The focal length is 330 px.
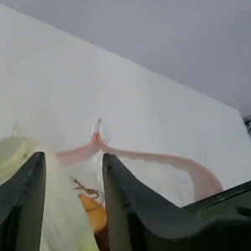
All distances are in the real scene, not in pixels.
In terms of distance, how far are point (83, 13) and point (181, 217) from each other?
654mm

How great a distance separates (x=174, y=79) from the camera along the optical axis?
0.871 metres

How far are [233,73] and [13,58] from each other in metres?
0.568

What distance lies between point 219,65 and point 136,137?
33.9 cm

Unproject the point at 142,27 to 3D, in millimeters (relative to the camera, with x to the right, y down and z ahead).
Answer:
(34, -215, 726)

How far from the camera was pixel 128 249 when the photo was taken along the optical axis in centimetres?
8.6

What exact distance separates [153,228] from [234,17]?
0.750m

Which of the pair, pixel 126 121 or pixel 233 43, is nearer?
pixel 126 121

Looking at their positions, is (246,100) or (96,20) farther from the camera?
(246,100)

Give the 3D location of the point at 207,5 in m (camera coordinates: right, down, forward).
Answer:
(0.168, -0.250, 0.704)

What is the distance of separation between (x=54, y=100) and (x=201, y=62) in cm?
42.0

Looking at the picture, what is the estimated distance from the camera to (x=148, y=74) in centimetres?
81.3

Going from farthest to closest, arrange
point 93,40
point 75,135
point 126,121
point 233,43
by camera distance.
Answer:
1. point 233,43
2. point 93,40
3. point 126,121
4. point 75,135

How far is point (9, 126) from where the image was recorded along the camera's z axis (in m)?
0.482

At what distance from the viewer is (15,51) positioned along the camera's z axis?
581 mm

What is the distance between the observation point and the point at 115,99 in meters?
0.679

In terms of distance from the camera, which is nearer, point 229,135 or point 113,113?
point 113,113

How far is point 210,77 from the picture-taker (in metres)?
0.879

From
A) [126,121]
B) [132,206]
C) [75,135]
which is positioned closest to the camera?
[132,206]

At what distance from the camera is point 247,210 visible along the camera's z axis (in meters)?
0.171

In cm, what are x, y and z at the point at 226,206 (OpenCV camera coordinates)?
(4.9, 4.0, 17.2)

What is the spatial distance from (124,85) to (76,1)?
0.203 meters

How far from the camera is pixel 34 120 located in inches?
20.39
